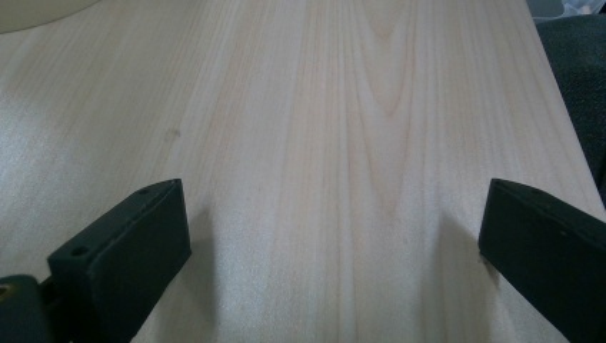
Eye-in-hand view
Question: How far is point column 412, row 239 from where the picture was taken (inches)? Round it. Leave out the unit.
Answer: 4

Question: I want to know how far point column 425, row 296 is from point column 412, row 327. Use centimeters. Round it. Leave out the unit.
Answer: 1

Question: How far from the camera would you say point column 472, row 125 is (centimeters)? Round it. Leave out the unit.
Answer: 12

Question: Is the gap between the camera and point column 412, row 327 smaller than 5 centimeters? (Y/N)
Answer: N

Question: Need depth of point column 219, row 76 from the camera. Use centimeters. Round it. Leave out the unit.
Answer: 13

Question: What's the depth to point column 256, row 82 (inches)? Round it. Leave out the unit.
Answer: 5

